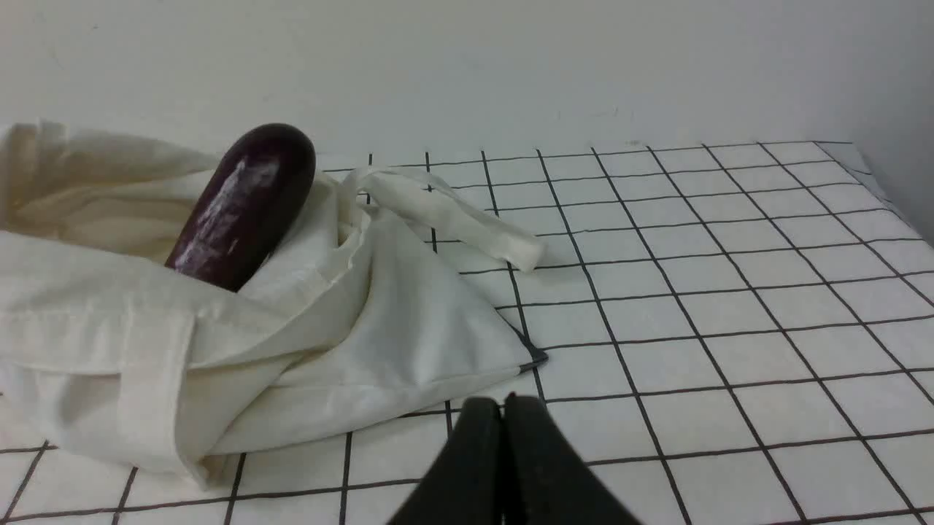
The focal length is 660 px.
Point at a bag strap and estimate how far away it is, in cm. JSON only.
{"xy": [394, 184], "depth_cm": 48.3}
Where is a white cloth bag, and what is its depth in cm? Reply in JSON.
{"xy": [166, 372], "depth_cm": 27.5}
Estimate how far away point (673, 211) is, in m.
0.518
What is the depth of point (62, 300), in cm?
27.8
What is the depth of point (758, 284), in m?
0.442
